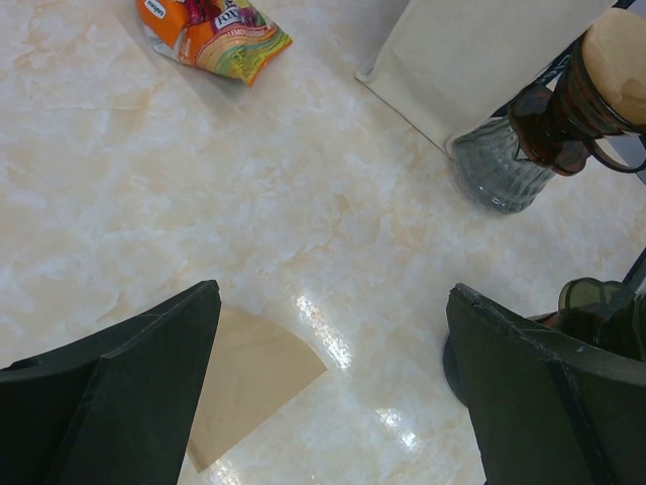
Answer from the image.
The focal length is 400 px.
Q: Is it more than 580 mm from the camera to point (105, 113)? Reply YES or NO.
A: NO
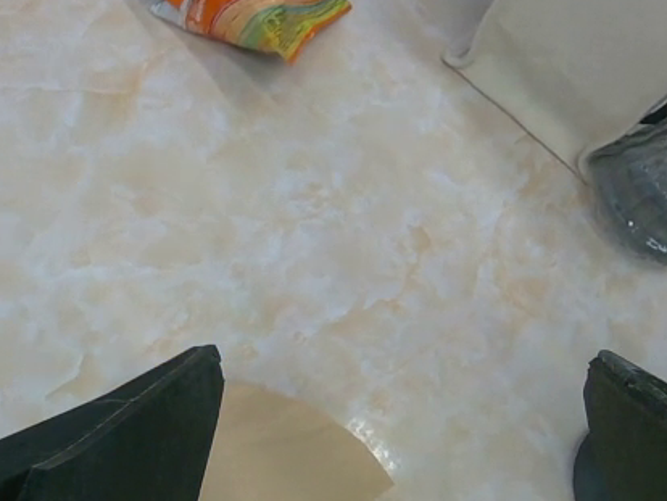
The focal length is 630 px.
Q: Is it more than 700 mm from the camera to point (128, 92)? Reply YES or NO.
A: NO
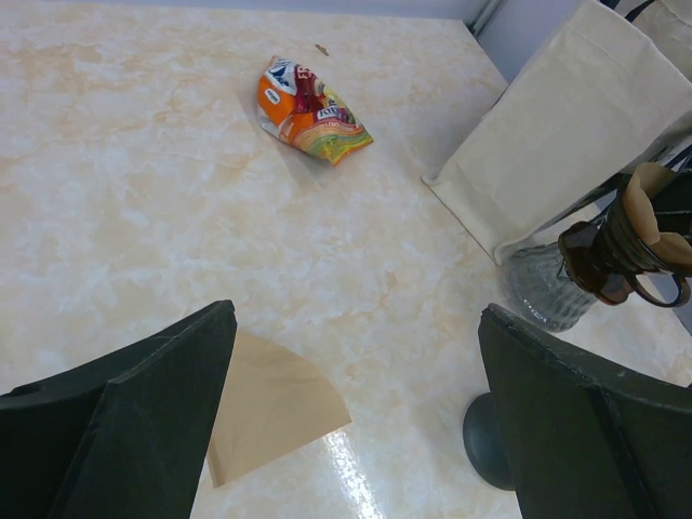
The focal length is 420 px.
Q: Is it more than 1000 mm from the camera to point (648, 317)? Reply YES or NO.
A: NO
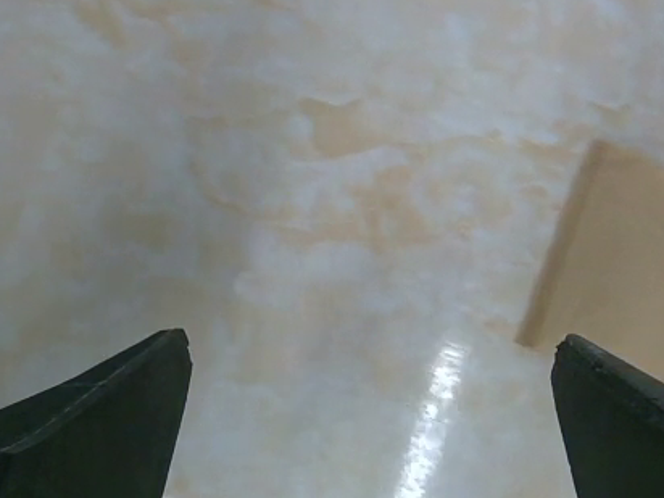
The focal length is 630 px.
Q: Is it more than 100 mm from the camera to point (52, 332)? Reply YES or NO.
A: YES
